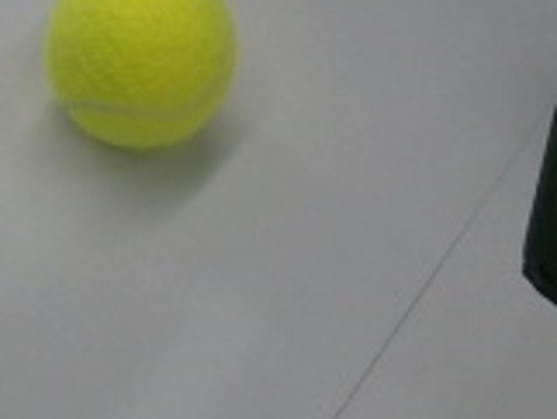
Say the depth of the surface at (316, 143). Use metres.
About 0.297 metres from the camera.
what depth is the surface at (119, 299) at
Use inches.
Maybe 9.3 inches.
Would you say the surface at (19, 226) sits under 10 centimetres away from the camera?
no
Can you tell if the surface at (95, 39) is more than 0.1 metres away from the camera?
yes
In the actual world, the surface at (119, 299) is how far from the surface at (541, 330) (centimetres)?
Just about 14.5 centimetres.
